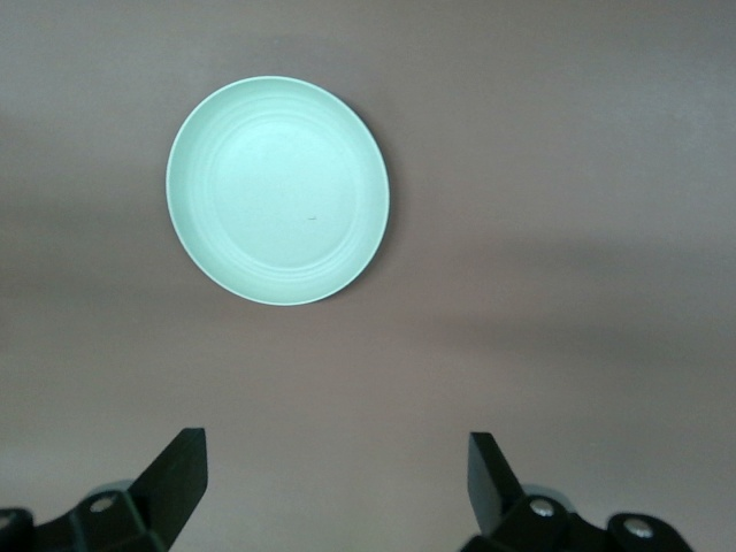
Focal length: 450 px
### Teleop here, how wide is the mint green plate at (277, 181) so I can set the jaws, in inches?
9 in

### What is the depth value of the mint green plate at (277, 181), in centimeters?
46 cm

